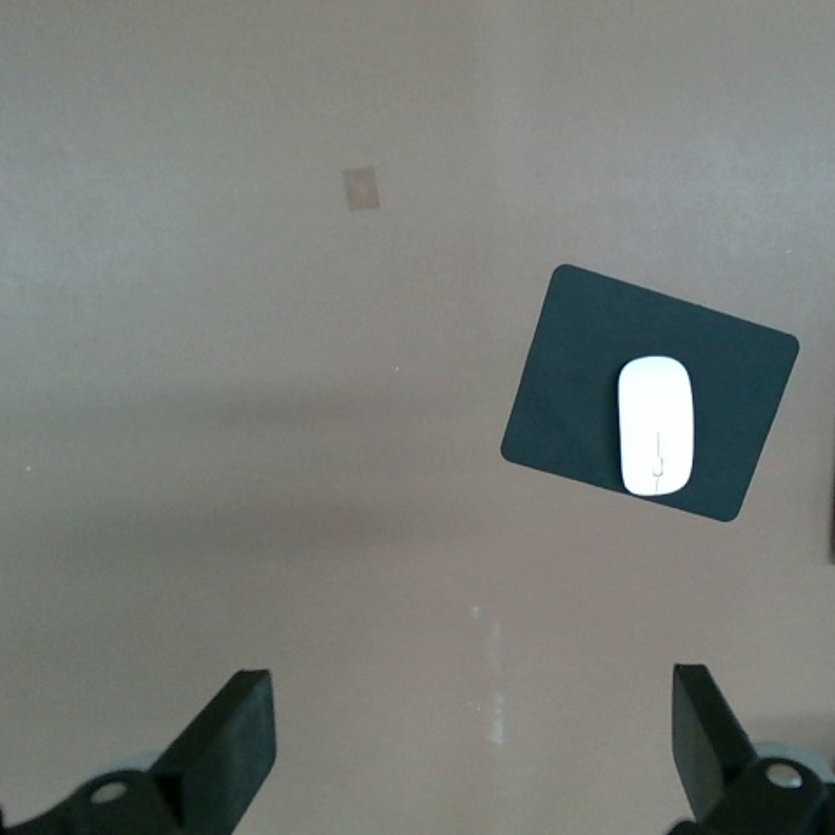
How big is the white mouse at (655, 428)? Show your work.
True span ≈ 11.0 cm
Opposite edges: (655, 357), (655, 494)
Apparent span = 494 − 357 = 137 px
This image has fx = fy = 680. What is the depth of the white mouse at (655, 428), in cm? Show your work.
Depth = focal length × true span / apparent span = 680 × 11.0 / 137 = 54.6 cm
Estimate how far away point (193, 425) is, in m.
0.534
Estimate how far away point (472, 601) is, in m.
0.571
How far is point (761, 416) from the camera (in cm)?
54.8
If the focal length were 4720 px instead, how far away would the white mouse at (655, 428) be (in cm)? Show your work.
Depth = focal length × true span / apparent span = 4720 × 11.0 / 137 = 379.0 cm
